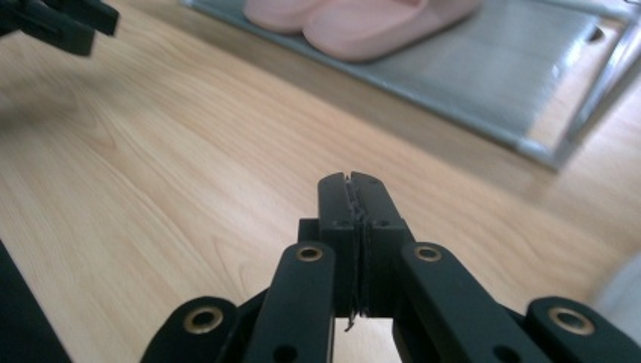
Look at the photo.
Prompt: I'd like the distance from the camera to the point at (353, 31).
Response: The camera is 31.7 cm from the point at (353, 31).

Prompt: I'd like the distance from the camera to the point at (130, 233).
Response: The camera is 23.2 cm from the point at (130, 233).

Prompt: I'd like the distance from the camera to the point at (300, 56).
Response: The camera is 35.3 cm from the point at (300, 56).

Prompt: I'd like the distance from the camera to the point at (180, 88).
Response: The camera is 33.1 cm from the point at (180, 88).

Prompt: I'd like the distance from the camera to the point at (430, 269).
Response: The camera is 6.6 cm from the point at (430, 269).

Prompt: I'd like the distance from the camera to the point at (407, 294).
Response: The camera is 6.7 cm from the point at (407, 294).

